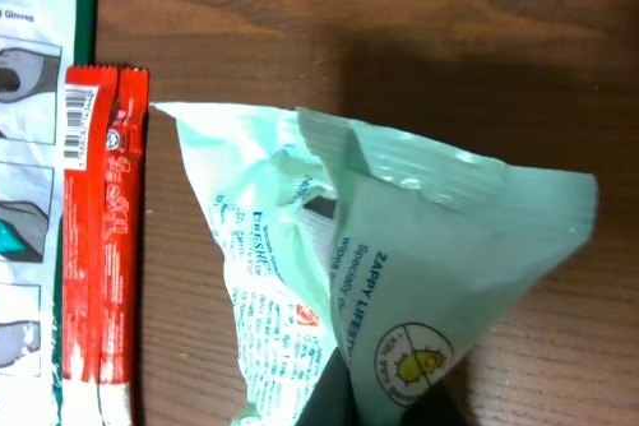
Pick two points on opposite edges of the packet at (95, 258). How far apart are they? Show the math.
Physical size ≈ 2.7 cm
Opposite edges: (64, 258), (135, 259)
Size in the image = √((135 - 64)² + (259 - 258)²) = 71 px
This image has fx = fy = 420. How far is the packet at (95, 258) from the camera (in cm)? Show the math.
Depth = focal length × physical size / size in the image = 420 × 2.7 / 71 = 16.0 cm
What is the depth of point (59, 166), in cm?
15.8
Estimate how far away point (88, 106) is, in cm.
15.4
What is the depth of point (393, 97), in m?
0.135
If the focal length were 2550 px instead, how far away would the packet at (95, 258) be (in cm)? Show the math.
Depth = focal length × physical size / size in the image = 2550 × 2.7 / 71 = 97.0 cm
